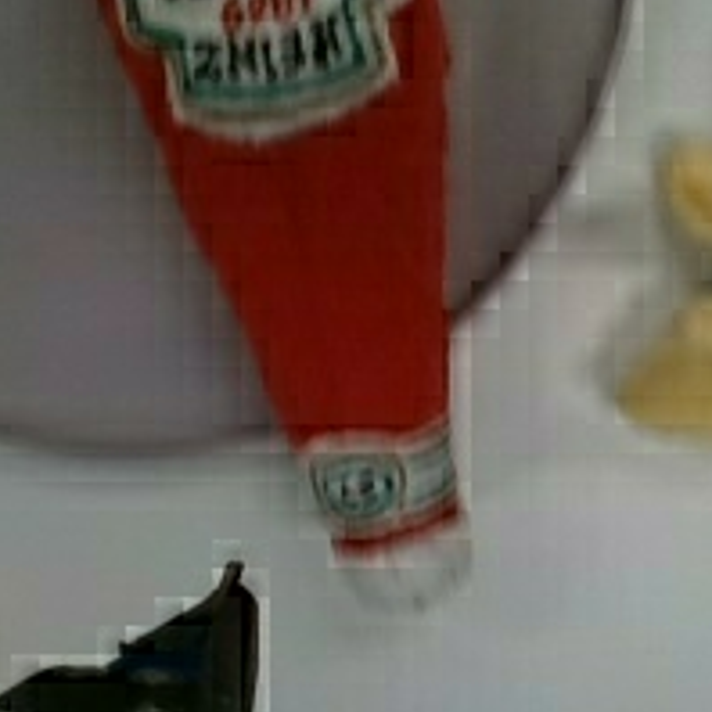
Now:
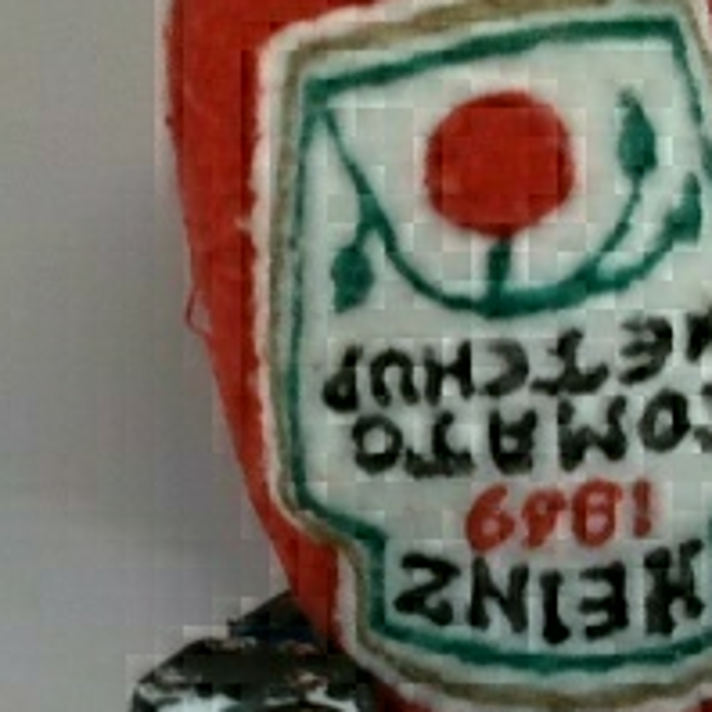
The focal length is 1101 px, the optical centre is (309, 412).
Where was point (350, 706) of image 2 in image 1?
on the gripper
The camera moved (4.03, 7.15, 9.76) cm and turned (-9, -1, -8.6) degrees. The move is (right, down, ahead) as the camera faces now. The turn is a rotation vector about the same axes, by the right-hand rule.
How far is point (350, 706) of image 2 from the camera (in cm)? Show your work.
Match in image 1: it moves with the camera, so can't triangulate
Depth by eye ≈ 11.4 cm
